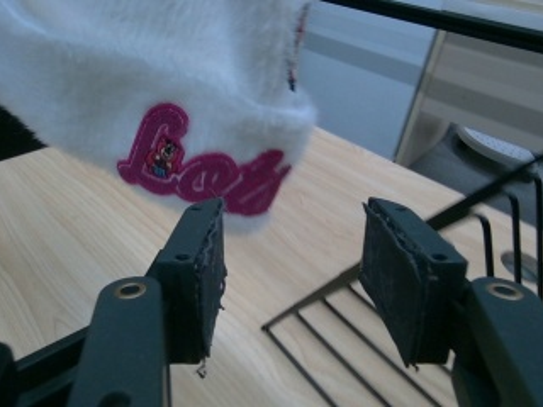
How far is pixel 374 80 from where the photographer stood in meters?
1.493

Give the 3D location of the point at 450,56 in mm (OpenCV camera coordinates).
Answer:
(630, -517, 1303)

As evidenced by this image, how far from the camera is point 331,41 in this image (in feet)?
5.086

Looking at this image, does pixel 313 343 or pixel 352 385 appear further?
pixel 313 343

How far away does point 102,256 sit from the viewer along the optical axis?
1.185ft

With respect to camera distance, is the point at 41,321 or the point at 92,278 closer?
the point at 41,321

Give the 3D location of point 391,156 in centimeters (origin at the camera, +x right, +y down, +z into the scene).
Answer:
(51.0, -19.9, 158.4)

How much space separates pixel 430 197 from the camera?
1.620ft

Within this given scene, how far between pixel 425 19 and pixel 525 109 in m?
0.506

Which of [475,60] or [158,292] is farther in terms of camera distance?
[475,60]

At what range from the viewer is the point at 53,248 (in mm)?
364

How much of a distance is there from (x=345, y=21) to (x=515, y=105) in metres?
0.697

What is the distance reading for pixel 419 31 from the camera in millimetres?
1305

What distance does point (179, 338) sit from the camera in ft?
0.246

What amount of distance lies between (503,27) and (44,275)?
41.93 inches

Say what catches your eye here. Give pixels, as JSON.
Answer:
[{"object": "lettering", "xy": [197, 165]}]

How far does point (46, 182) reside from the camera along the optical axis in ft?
1.466

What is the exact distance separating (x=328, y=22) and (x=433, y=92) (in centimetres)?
51.5
